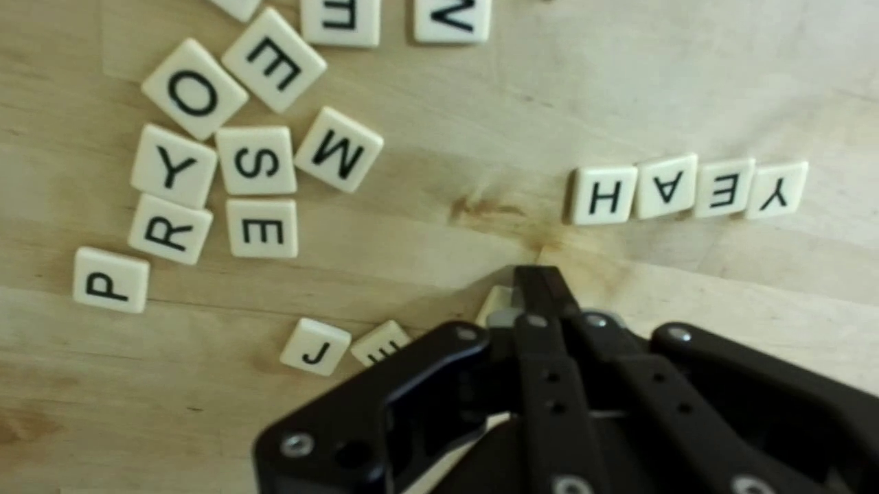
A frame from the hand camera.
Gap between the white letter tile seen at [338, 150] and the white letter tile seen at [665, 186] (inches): 3 inches
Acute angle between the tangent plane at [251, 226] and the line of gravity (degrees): 89 deg
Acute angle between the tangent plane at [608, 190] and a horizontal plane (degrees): 2 deg
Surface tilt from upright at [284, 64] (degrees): 89 deg
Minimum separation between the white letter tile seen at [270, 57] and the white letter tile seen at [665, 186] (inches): 4 inches
